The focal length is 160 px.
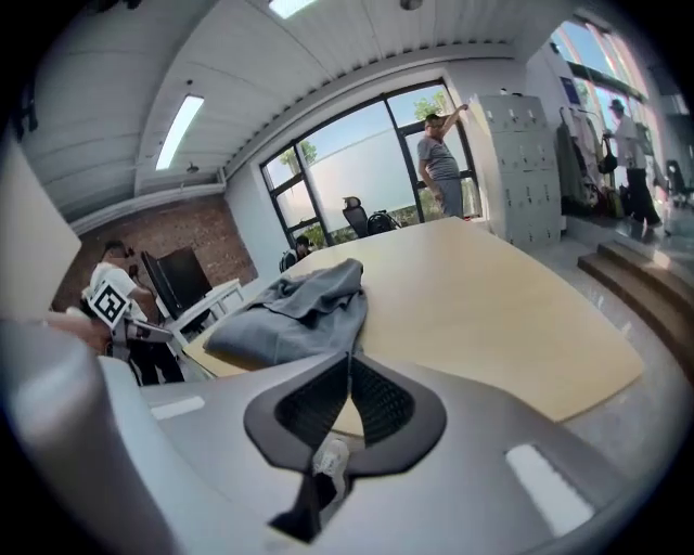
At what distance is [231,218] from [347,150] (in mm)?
2847

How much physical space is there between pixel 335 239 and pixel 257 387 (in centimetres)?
300.3

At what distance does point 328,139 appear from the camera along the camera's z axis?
219.6cm

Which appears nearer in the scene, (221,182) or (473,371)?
(473,371)

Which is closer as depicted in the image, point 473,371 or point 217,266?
point 473,371

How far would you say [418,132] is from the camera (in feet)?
5.808

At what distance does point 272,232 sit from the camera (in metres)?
2.958

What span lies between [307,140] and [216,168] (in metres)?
1.951

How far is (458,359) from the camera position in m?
0.159

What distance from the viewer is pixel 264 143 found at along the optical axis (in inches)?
84.07

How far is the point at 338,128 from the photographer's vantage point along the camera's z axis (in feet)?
6.791

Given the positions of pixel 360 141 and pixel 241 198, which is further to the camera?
pixel 241 198

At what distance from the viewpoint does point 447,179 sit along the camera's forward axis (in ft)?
4.498

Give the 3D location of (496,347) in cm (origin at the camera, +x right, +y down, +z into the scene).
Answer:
(17.0, 8.6, 14.6)

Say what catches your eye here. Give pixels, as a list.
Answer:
- garment (297, 313)

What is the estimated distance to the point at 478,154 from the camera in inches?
56.12

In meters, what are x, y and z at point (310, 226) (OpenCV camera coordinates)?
(-0.793, -0.923, 2.996)

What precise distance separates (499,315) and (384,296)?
0.695 feet
